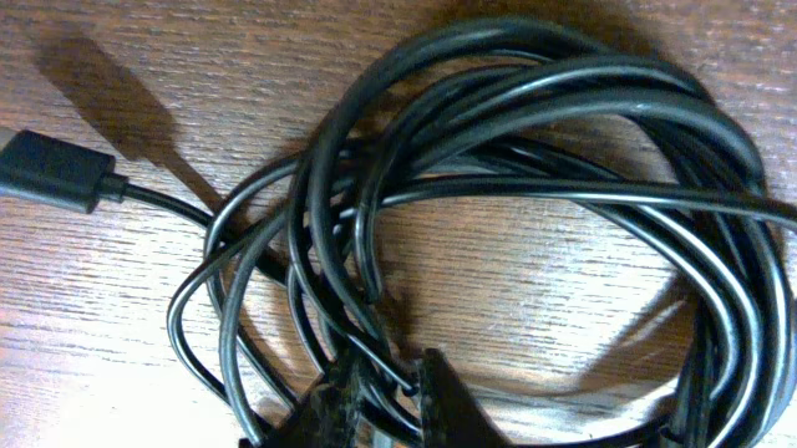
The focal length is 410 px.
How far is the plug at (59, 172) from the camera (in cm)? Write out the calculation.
Real size ≈ 1.3 cm
Edges: (52, 204), (66, 143)
Apparent size = √((66 - 52)² + (204 - 143)²) = 63 px
Depth = focal length × real size / apparent size = 410 × 1.3 / 63 = 8.5 cm
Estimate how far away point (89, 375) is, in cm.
13.8
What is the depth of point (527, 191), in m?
0.069
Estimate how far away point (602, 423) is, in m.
0.112
